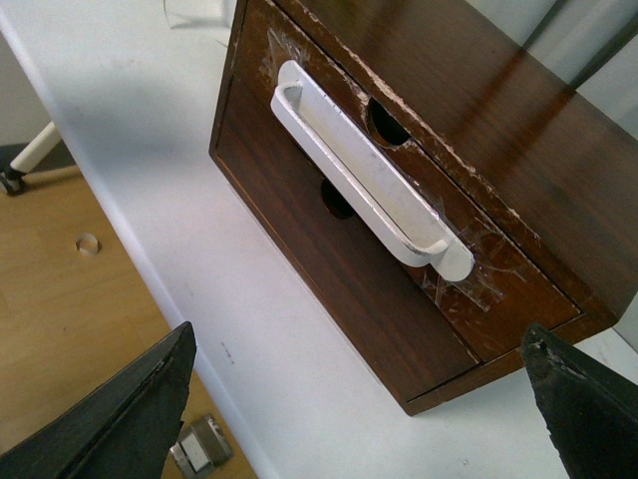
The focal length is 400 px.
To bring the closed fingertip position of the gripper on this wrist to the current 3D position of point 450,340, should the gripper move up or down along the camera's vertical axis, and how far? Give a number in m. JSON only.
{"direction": "down", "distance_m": 0.046}

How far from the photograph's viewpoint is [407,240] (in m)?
0.240

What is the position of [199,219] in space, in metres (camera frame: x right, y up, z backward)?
(-0.121, 0.025, -0.403)

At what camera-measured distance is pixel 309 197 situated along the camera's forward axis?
1.132ft

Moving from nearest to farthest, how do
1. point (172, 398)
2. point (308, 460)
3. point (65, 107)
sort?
point (172, 398) → point (308, 460) → point (65, 107)

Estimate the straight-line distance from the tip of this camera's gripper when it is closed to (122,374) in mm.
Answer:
52

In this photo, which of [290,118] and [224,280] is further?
[224,280]

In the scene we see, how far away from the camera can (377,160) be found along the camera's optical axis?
270mm

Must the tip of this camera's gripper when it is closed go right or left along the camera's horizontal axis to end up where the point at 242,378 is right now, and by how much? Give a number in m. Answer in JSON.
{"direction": "left", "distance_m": 0.071}

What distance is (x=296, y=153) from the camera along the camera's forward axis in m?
0.337

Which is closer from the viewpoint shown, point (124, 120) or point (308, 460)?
point (308, 460)

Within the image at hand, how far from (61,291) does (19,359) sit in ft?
0.620

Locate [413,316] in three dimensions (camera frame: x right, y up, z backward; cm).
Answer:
(7.1, -5.5, -30.1)

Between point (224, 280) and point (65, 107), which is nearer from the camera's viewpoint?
point (224, 280)

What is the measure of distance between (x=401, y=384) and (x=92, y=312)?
0.957 metres

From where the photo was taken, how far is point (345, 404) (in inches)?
13.48

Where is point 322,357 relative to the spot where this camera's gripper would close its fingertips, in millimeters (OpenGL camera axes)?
(-5, -81, -260)

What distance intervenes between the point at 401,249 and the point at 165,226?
0.246 m

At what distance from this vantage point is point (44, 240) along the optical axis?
1.101 meters

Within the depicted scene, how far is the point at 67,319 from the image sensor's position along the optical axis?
0.997 meters

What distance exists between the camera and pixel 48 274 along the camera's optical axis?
1.048m

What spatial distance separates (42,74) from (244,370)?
41.1 cm

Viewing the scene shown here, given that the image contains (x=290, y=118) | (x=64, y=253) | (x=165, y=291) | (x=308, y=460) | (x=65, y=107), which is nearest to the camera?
(x=290, y=118)

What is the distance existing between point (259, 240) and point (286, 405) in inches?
6.51

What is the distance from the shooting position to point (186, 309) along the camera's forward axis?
1.125ft

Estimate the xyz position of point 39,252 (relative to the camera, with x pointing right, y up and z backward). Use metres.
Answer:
(-0.767, -0.024, -1.076)

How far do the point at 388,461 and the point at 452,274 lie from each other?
178 mm
